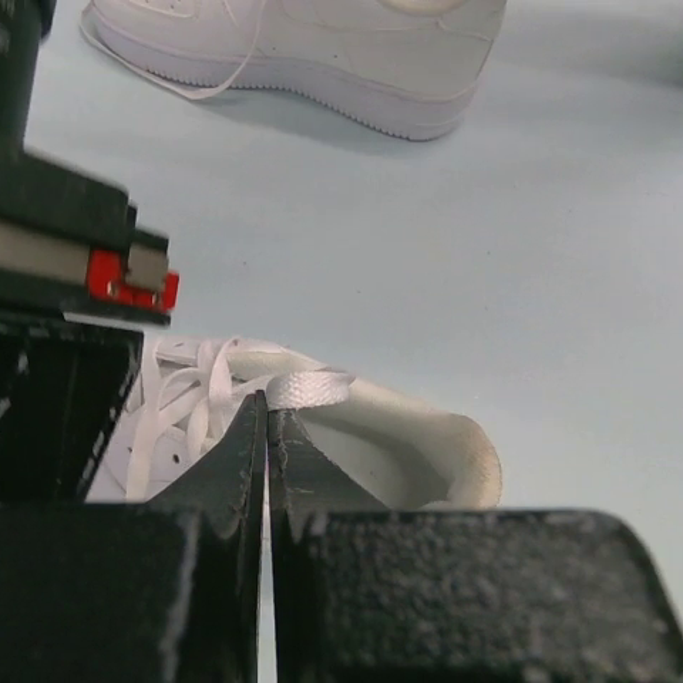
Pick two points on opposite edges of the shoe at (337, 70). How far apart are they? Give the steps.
Physical size ≈ 24.0 cm
Edge pixels: (133, 70), (480, 70)
Apparent size = 480 − 133 = 347 px
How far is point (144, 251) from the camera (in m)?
0.102
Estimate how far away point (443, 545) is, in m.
0.033
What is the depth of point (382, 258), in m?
0.353
